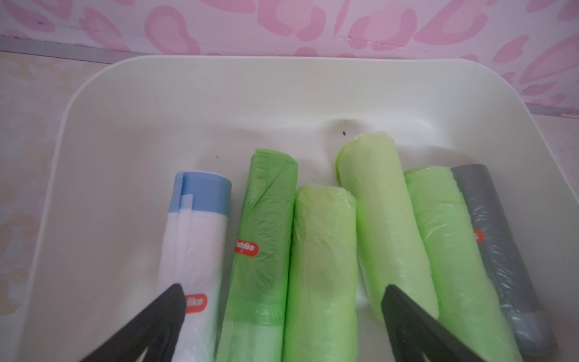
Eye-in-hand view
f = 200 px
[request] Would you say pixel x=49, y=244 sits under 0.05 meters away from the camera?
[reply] no
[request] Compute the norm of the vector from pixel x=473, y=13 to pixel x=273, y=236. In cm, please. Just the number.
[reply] 30.0
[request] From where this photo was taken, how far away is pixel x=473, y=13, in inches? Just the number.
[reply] 8.5
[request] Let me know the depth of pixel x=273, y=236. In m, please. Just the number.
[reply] 0.147
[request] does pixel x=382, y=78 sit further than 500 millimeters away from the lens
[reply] no
